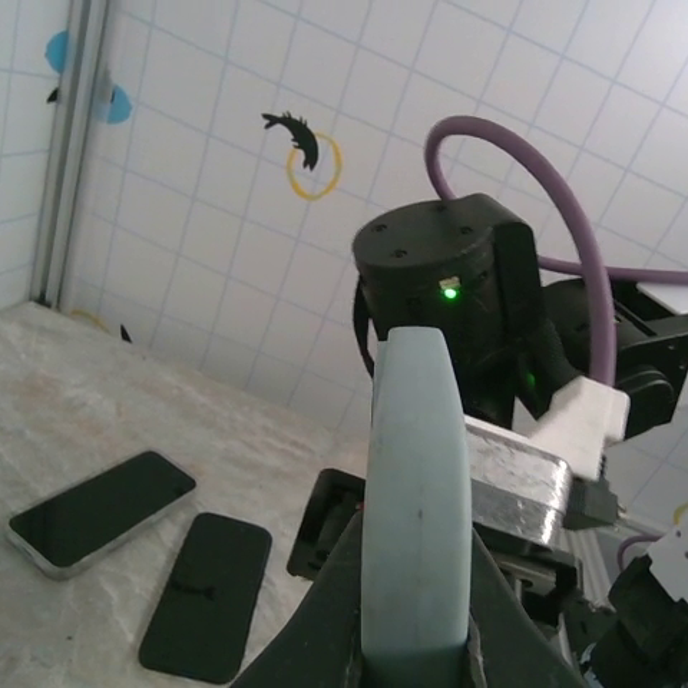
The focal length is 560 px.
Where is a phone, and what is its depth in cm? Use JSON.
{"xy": [195, 637], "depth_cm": 41.9}
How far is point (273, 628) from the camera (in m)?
0.459
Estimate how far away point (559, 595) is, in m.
0.202
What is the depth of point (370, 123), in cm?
67.0
